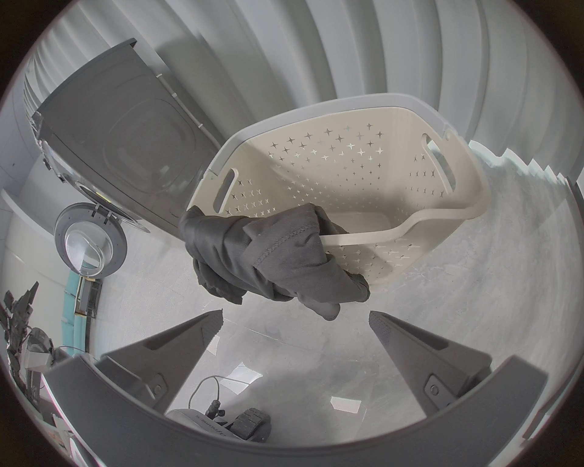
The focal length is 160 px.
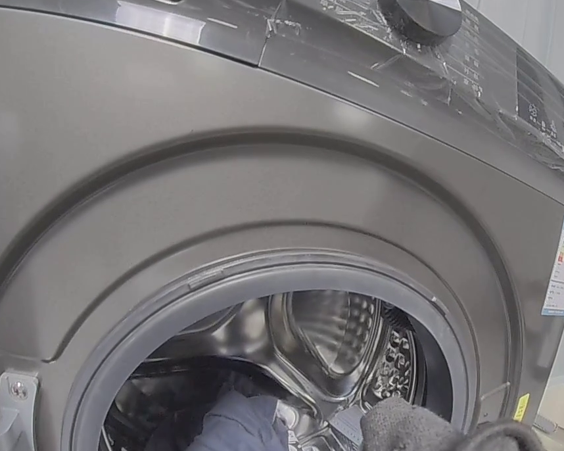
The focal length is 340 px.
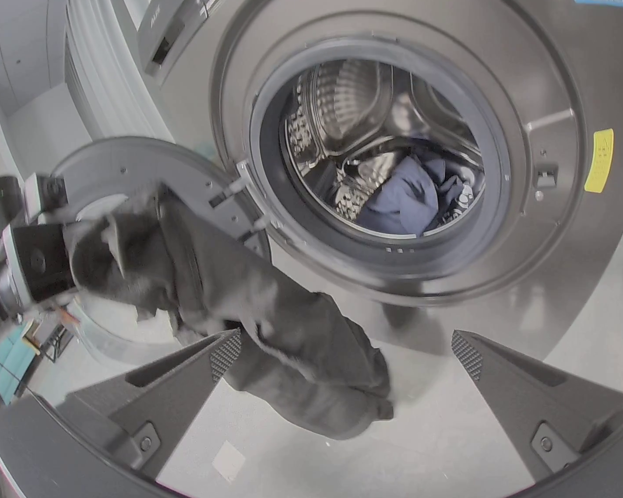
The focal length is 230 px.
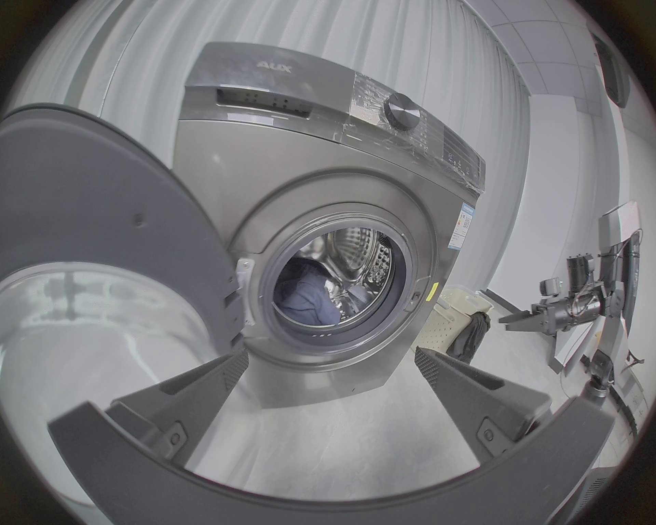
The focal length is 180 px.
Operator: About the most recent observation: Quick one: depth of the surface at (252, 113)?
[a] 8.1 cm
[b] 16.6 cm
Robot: b
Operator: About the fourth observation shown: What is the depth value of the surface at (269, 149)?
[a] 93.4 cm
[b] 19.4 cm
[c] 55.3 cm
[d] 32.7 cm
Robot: b
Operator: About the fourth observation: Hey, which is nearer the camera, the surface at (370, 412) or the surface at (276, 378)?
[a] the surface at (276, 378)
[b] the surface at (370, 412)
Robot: a
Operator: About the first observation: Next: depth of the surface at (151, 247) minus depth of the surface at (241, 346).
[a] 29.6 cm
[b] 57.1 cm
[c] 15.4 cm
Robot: b
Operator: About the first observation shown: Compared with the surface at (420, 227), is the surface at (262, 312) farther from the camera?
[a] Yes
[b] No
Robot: a
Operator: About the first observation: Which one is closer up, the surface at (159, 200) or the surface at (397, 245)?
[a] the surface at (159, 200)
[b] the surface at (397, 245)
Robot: b
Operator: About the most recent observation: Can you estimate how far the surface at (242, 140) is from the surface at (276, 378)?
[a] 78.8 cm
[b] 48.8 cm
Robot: b
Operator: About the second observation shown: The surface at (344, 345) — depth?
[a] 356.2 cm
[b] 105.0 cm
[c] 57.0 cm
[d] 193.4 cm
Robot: c
